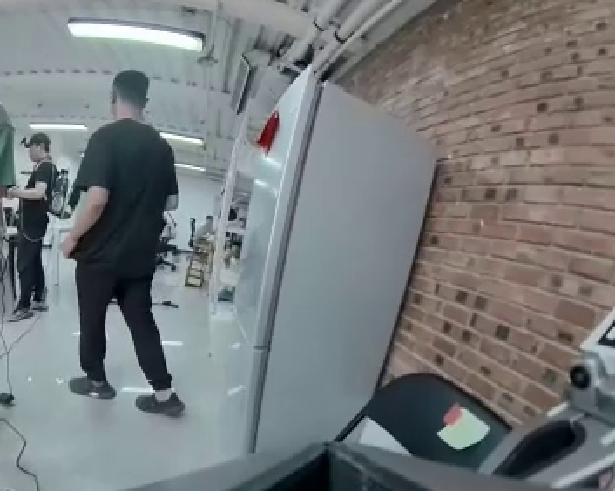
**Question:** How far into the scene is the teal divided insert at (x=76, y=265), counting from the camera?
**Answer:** no teal divided insert in view

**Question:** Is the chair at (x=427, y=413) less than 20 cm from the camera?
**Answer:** nope

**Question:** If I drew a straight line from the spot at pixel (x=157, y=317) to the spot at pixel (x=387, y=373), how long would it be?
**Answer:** about 240.2 cm

